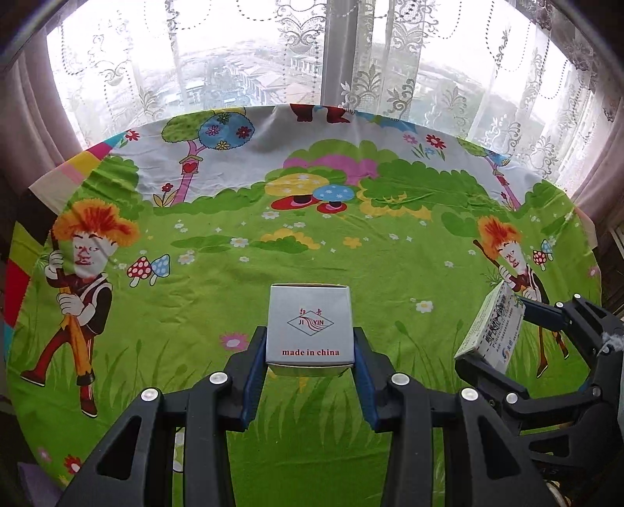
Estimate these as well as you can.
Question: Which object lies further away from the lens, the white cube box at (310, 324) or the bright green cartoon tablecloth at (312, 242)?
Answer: bright green cartoon tablecloth

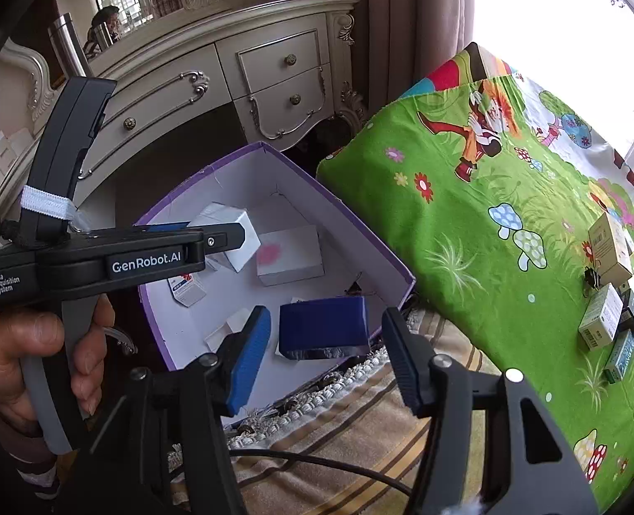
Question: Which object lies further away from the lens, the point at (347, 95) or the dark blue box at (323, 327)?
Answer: point at (347, 95)

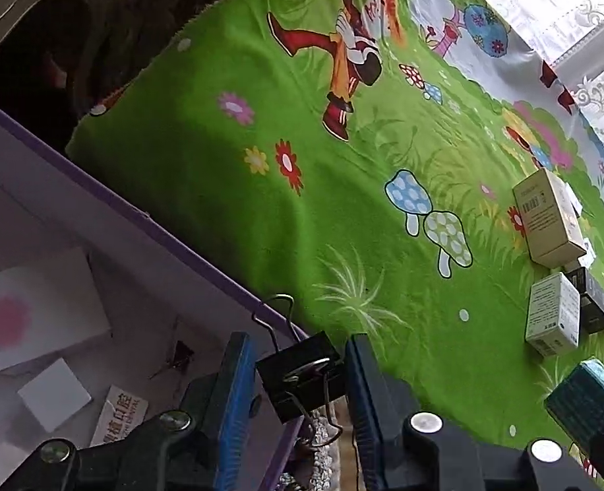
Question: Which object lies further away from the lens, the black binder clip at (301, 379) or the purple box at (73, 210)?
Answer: purple box

